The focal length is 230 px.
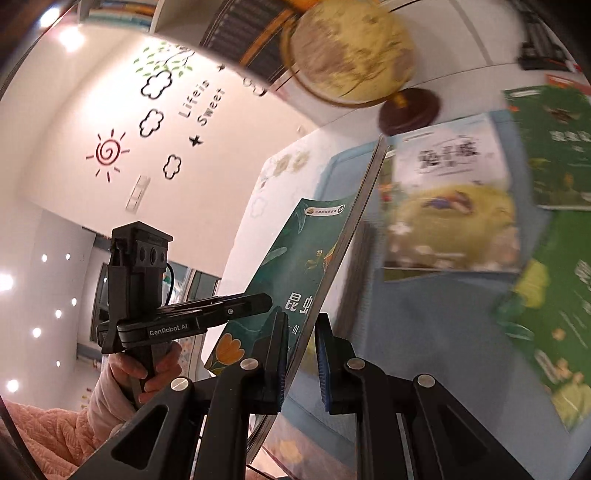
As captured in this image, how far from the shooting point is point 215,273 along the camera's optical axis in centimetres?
148.4

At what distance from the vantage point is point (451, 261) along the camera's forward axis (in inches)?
7.97

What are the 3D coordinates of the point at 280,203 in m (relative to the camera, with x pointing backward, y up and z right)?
(-0.606, 0.154, -0.046)

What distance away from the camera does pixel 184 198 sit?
1351 mm

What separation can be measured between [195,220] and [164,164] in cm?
46.8

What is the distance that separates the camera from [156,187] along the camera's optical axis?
4.080 ft

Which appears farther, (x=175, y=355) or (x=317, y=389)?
(x=317, y=389)

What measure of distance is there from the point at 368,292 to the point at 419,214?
0.390 feet

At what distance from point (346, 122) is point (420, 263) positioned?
1.457ft

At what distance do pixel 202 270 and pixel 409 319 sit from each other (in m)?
1.42

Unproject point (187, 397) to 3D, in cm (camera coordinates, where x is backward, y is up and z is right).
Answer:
(-6.3, -4.8, -3.8)

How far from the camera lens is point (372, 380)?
0.233 ft

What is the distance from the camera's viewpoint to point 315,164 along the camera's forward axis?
1.762ft

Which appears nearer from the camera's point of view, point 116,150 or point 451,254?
point 451,254

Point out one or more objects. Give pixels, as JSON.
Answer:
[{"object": "teal book", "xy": [295, 266]}]

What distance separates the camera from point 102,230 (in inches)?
41.40

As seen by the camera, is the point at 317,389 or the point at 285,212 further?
the point at 285,212

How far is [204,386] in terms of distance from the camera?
2.92 inches
